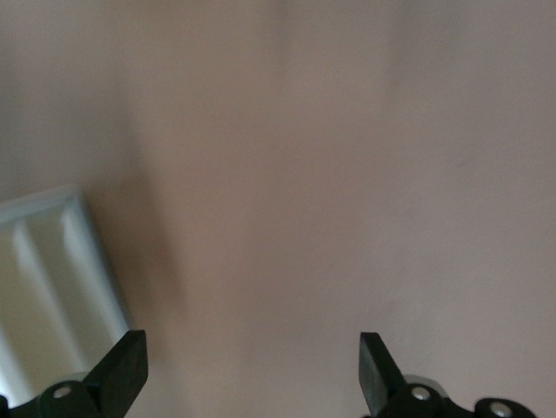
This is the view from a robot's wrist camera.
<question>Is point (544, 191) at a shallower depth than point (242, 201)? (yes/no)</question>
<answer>yes</answer>
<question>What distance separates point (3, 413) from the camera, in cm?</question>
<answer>around 9.9cm</answer>
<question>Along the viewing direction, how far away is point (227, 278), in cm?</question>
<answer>around 43.6cm</answer>
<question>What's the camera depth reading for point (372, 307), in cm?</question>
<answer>around 37.8cm</answer>
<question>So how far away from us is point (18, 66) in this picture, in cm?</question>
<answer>around 45.7cm</answer>
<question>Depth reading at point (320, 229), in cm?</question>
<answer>around 37.5cm</answer>
